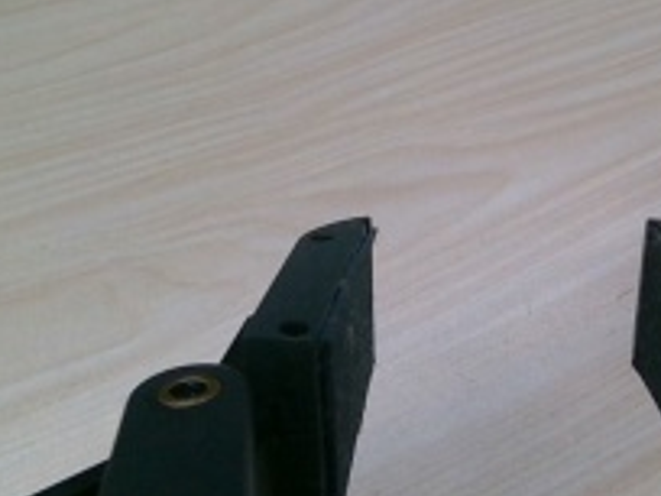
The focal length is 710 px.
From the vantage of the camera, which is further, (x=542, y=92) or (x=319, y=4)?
(x=319, y=4)

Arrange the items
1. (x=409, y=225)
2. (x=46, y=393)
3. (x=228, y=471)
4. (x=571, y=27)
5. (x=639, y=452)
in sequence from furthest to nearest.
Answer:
(x=571, y=27), (x=409, y=225), (x=46, y=393), (x=639, y=452), (x=228, y=471)

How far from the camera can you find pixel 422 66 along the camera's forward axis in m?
0.28

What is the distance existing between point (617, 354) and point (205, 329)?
119 millimetres

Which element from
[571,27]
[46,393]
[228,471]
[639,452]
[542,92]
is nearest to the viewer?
[228,471]

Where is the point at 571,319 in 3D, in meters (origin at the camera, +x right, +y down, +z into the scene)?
(0.072, 0.021, 0.201)

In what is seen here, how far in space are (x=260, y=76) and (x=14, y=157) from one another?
0.09 metres

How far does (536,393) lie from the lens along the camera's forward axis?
0.616 ft

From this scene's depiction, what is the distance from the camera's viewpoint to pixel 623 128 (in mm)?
250

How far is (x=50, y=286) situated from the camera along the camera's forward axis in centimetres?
22.7

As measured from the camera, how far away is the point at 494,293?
21.0cm

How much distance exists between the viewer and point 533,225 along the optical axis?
22.4cm

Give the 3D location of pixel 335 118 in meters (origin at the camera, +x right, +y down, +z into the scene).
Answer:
(0.003, -0.047, 0.263)

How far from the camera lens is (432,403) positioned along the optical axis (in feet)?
0.62

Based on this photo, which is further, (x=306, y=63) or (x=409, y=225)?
(x=306, y=63)

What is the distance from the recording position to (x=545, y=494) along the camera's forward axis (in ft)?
0.56

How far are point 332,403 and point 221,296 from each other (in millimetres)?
138

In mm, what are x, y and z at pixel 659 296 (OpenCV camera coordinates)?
(52, 8, 105)

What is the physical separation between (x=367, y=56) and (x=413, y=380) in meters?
0.14

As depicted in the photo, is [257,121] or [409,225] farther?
[257,121]

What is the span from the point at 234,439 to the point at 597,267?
0.17 m

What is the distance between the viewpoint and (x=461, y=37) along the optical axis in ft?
0.95
